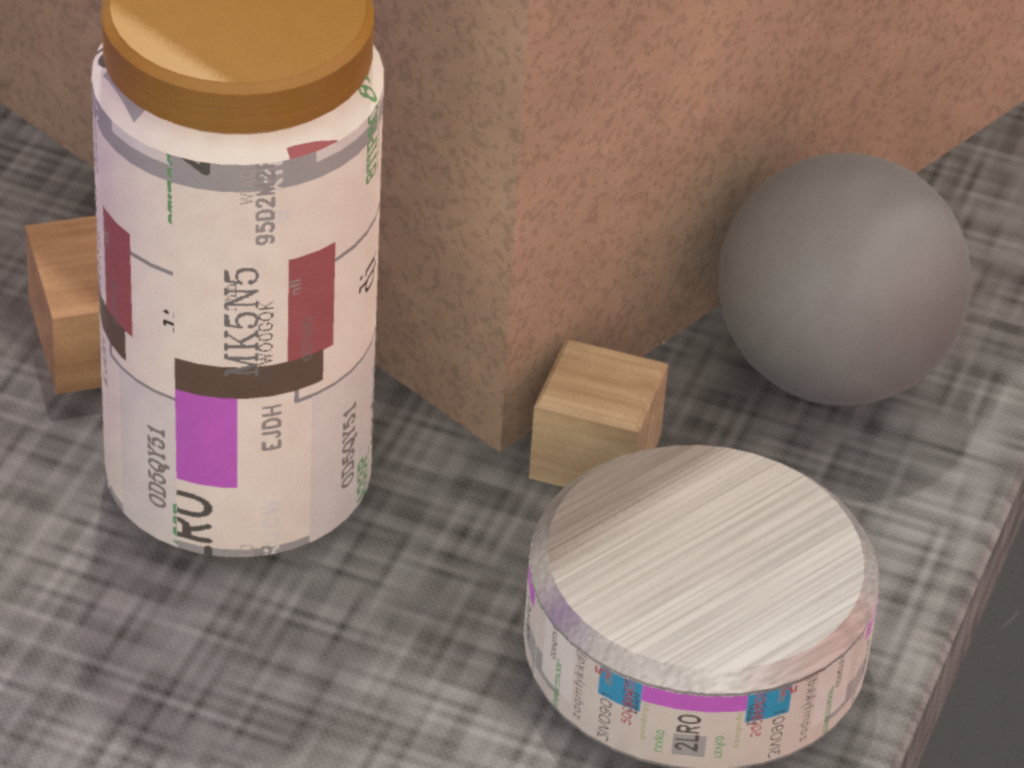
[INFO] range to the can at <700, 607>: 87.6 cm
[INFO] the cube at <595, 411> distance from the surface at <812, 669>: 10.4 cm
[INFO] range to the cube at <595, 411>: 93.7 cm
[INFO] direct distance the surface at <462, 687>–the can at <700, 607>: 6.6 cm
[INFO] the ball at <844, 279> depth from viewpoint: 93.8 cm
[INFO] range to the jar at <237, 265>: 85.8 cm
